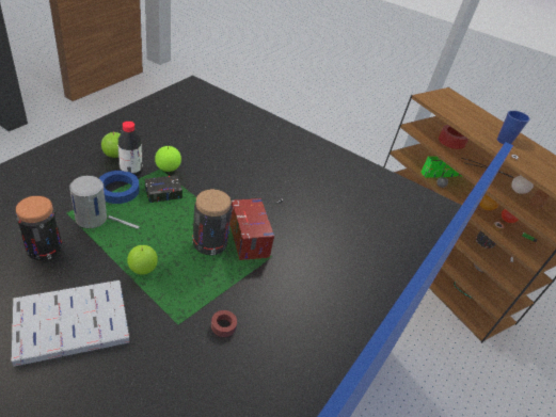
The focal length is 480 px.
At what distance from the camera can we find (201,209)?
1.023 m

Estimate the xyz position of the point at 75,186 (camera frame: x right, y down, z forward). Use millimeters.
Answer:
(-465, -51, 1052)

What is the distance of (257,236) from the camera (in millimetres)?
1078

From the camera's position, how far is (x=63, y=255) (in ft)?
3.409

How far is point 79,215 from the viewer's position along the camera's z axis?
1.080 meters

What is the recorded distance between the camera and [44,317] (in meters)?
0.897

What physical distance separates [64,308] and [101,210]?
0.867ft

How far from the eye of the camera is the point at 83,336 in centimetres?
88.2

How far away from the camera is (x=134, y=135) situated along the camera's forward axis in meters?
1.210

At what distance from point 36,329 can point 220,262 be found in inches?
16.15

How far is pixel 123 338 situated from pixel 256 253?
14.18 inches

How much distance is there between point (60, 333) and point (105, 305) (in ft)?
0.327

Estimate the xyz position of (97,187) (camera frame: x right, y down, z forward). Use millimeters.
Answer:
(-415, -49, 1061)

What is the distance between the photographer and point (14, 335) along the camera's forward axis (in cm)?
85.8

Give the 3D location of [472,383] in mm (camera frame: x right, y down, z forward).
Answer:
(719, 656, 1858)

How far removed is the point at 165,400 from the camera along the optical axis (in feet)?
2.754

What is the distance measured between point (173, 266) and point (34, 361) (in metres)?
0.343
